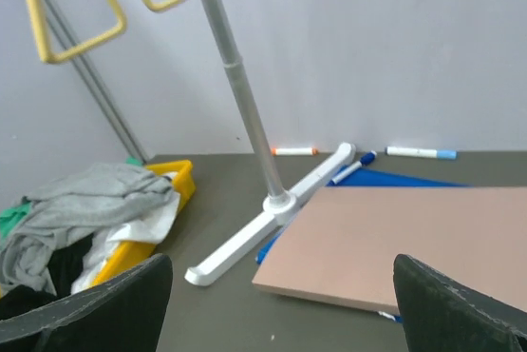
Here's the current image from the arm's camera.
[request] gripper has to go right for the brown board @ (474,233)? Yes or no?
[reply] Yes.
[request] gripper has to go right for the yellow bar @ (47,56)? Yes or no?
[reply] No.
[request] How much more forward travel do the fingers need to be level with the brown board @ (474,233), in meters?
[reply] 0.183
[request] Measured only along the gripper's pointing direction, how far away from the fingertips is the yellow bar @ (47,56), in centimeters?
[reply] 14.2
